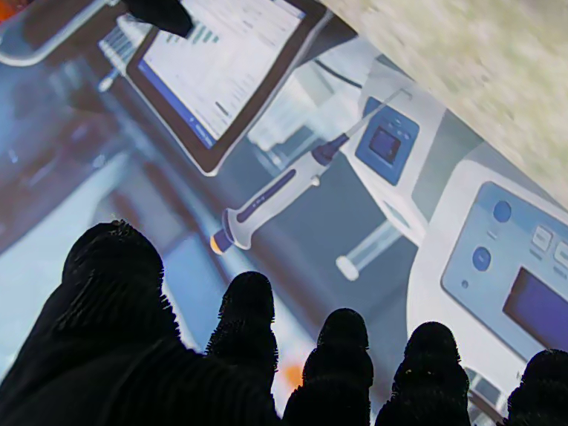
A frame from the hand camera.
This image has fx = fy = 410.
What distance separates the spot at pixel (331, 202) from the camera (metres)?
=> Looks like 0.618 metres.
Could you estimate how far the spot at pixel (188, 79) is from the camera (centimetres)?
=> The camera is 81.3 centimetres from the spot at pixel (188, 79).
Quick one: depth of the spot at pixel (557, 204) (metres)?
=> 0.499 metres, roughly.
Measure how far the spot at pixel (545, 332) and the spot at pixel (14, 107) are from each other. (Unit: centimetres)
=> I get 110.1 centimetres.
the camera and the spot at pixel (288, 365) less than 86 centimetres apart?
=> yes
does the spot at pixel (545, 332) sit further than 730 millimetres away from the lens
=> no
